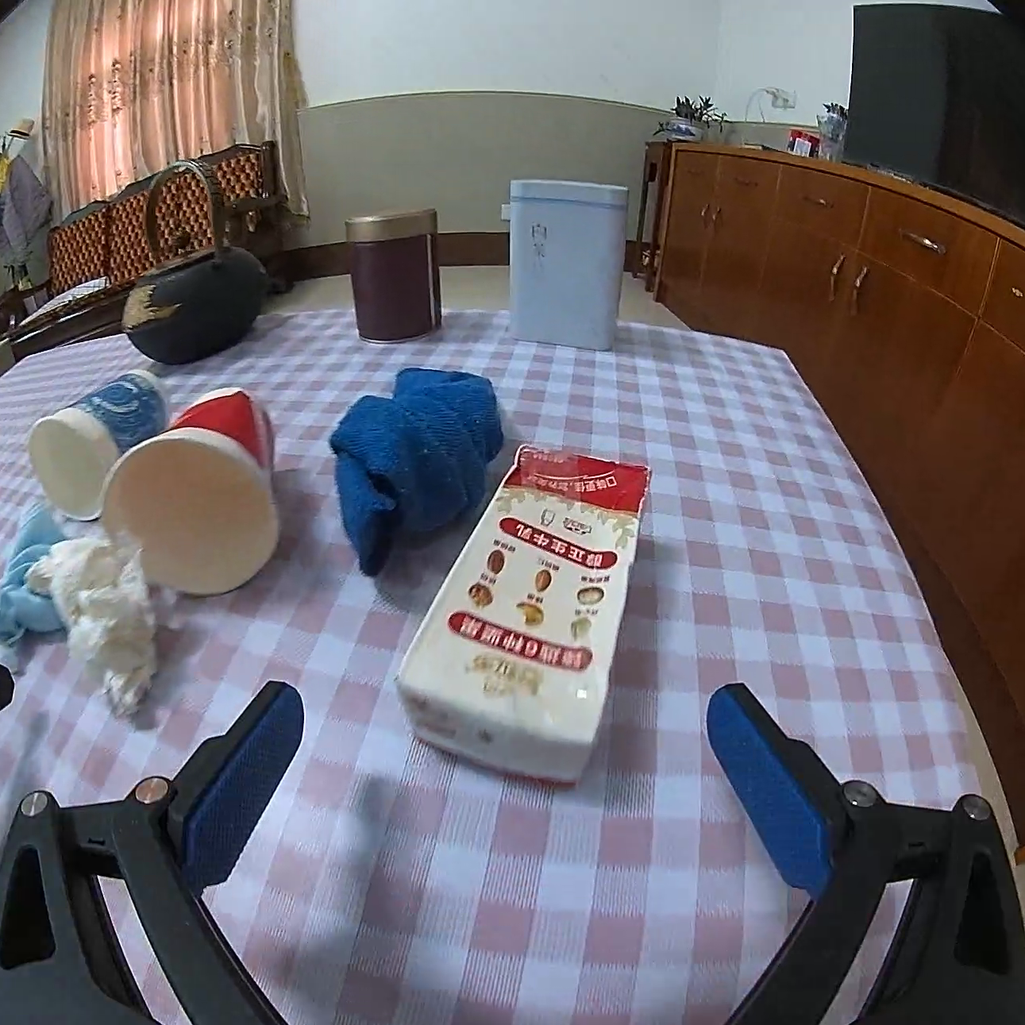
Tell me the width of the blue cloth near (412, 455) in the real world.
5.6cm
